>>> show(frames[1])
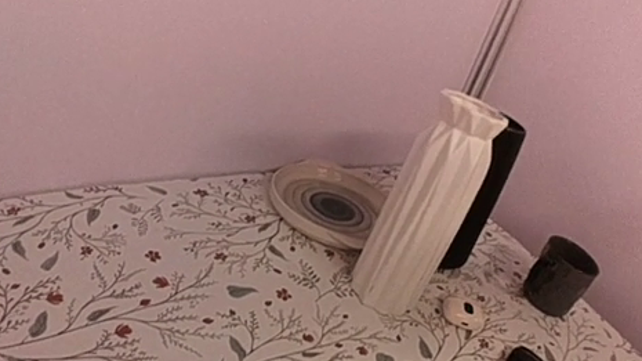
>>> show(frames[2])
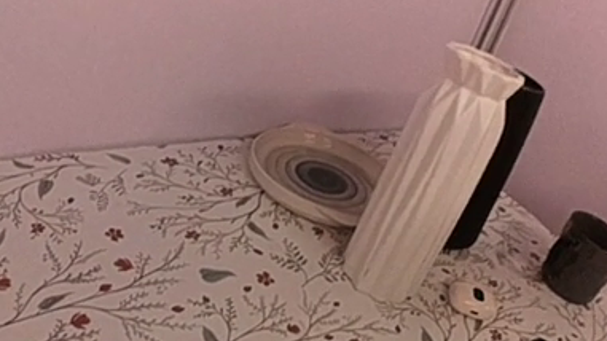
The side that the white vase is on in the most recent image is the right.
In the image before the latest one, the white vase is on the right.
